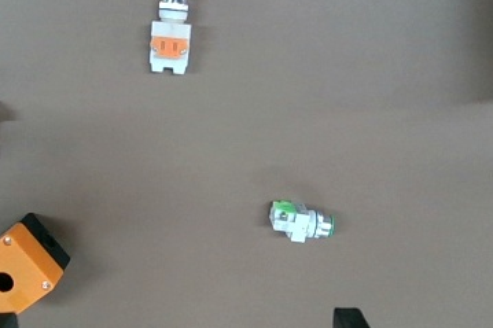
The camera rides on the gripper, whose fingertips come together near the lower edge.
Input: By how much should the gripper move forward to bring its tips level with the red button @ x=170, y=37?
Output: 361 mm.
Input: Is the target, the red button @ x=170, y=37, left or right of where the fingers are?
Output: Left.
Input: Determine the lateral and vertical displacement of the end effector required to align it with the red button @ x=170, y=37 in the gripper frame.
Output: Left by 31 mm, up by 112 mm.
